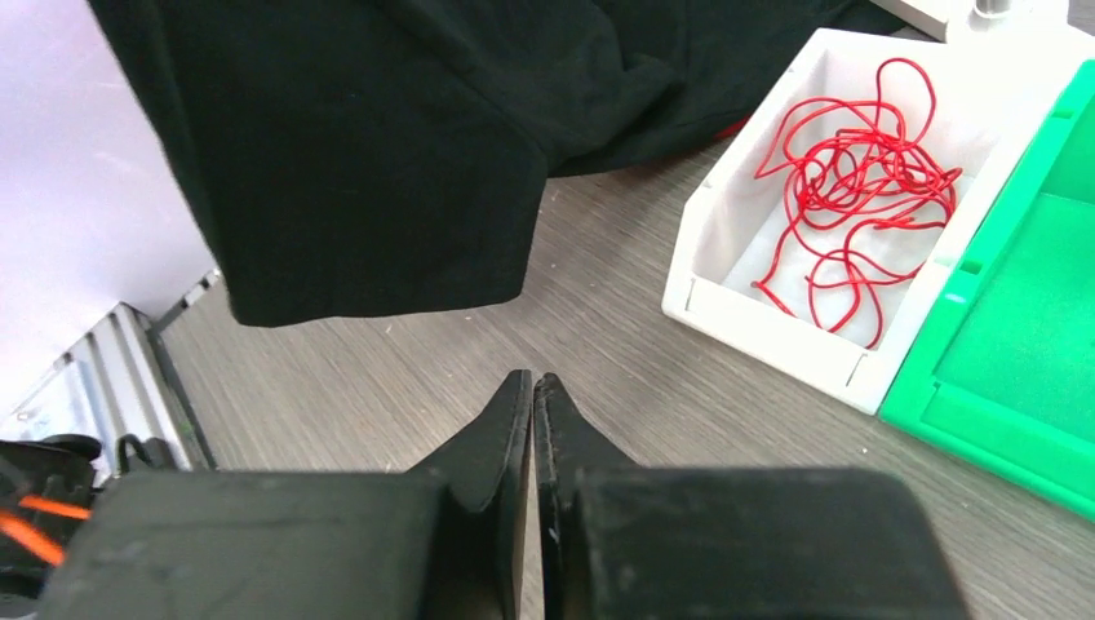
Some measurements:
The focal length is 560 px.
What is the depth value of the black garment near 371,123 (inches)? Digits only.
9.1
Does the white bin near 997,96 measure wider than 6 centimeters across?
Yep
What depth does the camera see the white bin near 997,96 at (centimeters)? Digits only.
27.6
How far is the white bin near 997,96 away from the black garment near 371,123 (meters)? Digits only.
0.303
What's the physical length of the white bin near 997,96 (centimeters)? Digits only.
18.6
